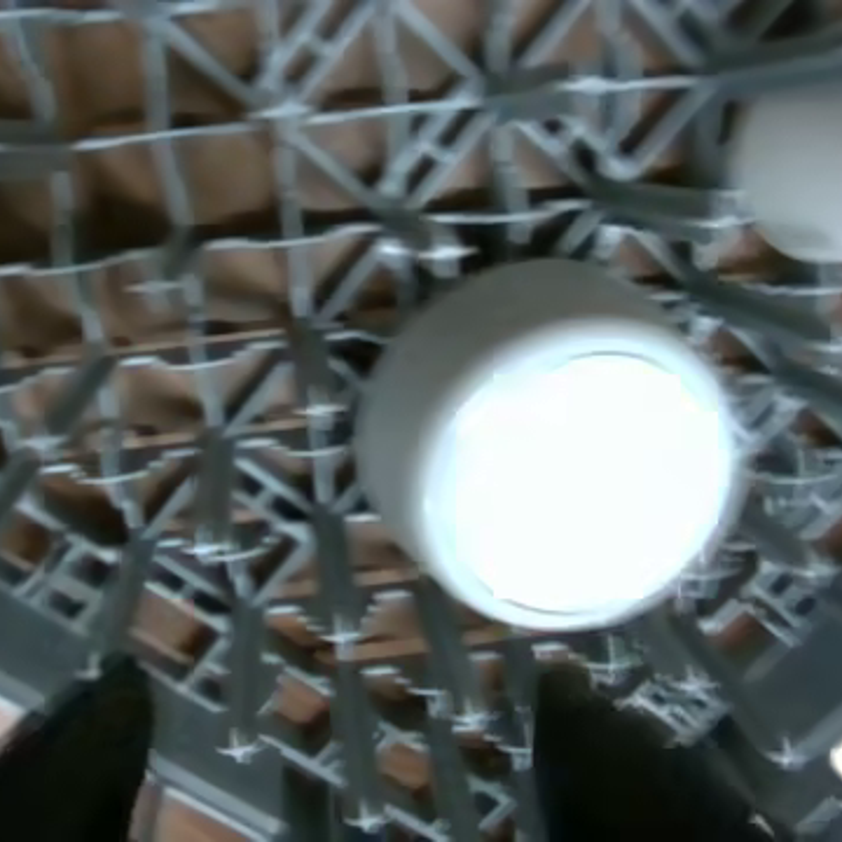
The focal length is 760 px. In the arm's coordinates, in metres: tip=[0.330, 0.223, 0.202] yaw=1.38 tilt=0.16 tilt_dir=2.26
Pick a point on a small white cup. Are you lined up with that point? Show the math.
Small white cup: pixel (548, 443)
Going straight down, the gripper lands at: (295, 398)
Offset right in the picture ≈ 0.068 m
Offset up in the picture ≈ -0.009 m
Picture right, in the arm's axes = (cos(yaw), sin(yaw)) = (cos(1.38), sin(1.38)) = (0.190, 0.982)
Picture up, in the arm's axes = (-sin(yaw), cos(yaw)) = (-0.982, 0.190)
Move = offset right * picture right + offset up * picture up = 0.068 * (0.190, 0.982) + (-0.009) * (-0.982, 0.190) = (0.022, 0.065) m
New position = tip + move = (0.330, 0.223) + (0.022, 0.065) = (0.352, 0.288) m
Length of the move = sqrt(0.022^2 + 0.065^2) = 0.069 m
Lined up (within 0.02 m)? 0.069 >= 0.02, so no
